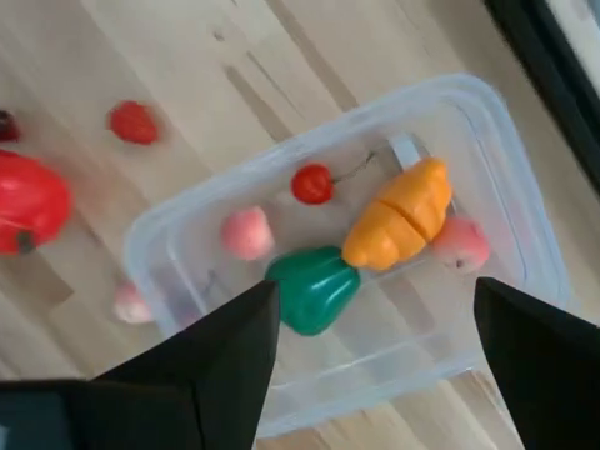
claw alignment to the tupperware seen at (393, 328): right 22mm, down 105mm
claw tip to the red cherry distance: 128mm
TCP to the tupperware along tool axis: 135mm
